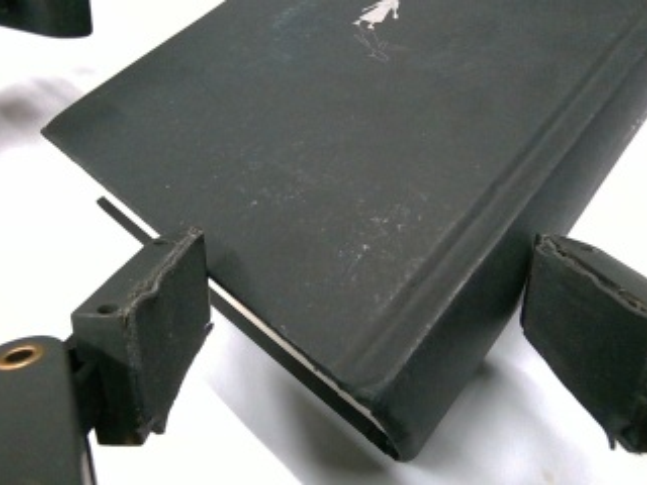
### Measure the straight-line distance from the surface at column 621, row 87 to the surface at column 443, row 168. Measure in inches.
2.4 in

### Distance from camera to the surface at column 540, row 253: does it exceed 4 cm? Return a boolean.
True

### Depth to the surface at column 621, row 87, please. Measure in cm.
12.0 cm

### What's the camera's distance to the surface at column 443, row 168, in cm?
10.6 cm

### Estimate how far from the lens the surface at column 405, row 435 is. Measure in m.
0.086 m

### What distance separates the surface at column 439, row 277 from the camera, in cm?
8.8 cm

